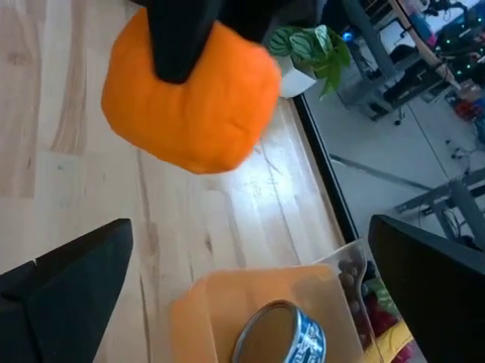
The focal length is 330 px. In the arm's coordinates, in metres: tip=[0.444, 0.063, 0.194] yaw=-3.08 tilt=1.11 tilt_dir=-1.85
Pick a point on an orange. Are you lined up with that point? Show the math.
Orange: pixel (194, 96)
Where the gripper would land if lowered straight down: (89, 337)
Offset right in the picture ≈ -0.031 m, after correcting for the viewing angle (in raw pixels, the point is right of the landing spot)
Offset up in the picture ≈ 0.044 m
Picture right, in the arm's axes = (cos(yaw), sin(yaw)) = (cos(-3.08), sin(-3.08)) = (-0.998, -0.062)
Picture up, in the arm's axes = (-sin(yaw), cos(yaw)) = (0.062, -0.998)
Move = offset right × picture right + offset up × picture up = -0.031 × (-0.998, -0.062) + 0.044 × (0.062, -0.998) = (0.034, -0.042) m
Goal = tip + move = (0.444, 0.063) + (0.034, -0.042) = (0.478, 0.021) m
Distance to move = √(0.034² + (-0.042)²) = 0.054 m
Lined up (within 0.02 m)? 0.054 ≥ 0.02, so no
